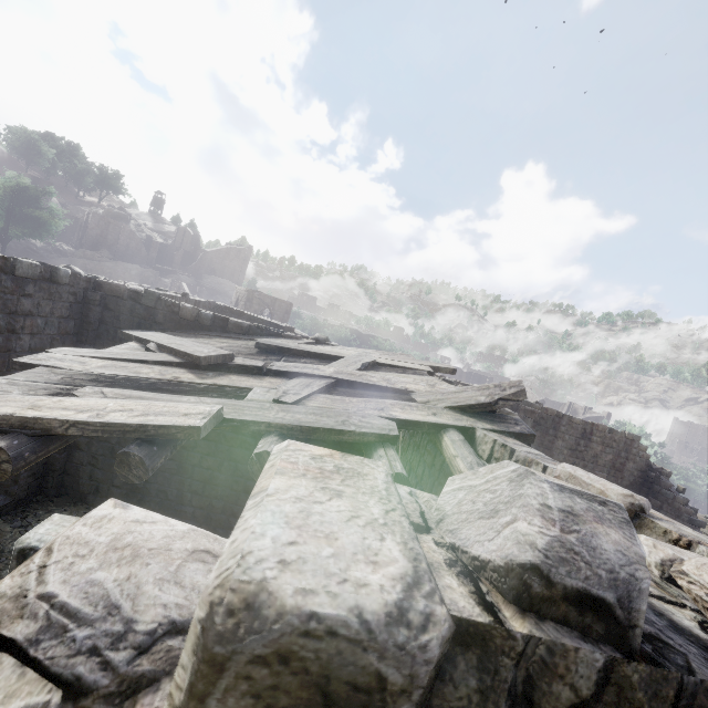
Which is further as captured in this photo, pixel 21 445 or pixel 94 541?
pixel 21 445

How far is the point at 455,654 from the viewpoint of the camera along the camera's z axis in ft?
2.37

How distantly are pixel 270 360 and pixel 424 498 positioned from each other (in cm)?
710

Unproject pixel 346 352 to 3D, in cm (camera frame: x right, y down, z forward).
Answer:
(-19, -4, 946)

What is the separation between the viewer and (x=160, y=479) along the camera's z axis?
10.5m

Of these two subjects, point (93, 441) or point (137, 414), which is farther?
point (93, 441)

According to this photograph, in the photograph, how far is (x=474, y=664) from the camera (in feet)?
2.39

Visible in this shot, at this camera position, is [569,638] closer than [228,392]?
Yes

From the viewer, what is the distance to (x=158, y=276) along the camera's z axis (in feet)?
222

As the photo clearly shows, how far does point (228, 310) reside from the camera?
19.6 metres

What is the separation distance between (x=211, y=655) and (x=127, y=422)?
3.97 m

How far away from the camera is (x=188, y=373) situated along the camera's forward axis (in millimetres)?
6238

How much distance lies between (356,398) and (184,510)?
26.3 ft

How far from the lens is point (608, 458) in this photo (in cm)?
2206

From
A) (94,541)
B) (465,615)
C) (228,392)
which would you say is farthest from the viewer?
(228,392)

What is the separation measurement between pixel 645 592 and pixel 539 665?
322 mm

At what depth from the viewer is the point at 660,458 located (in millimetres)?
59562

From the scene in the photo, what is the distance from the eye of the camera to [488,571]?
87 cm

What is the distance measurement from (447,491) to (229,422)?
3885mm

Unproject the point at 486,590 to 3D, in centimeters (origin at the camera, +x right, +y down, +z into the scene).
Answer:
(31, 56, 84)

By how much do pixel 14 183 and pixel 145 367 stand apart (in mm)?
61568

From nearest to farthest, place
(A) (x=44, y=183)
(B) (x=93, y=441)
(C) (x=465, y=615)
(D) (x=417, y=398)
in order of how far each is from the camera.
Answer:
(C) (x=465, y=615), (D) (x=417, y=398), (B) (x=93, y=441), (A) (x=44, y=183)

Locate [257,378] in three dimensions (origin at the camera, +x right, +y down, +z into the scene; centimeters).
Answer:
(-174, 45, 636)
